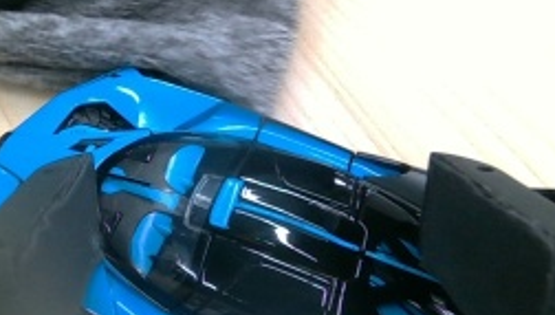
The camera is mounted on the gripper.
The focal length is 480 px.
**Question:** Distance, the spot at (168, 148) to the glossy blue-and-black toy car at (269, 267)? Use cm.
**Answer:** 3.1

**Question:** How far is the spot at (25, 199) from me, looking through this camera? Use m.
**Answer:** 0.071

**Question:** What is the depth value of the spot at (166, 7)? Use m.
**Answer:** 0.143

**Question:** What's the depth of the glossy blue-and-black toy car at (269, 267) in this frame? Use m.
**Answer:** 0.088

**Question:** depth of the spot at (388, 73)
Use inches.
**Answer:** 6.7

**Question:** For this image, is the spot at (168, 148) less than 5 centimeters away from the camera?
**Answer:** No.

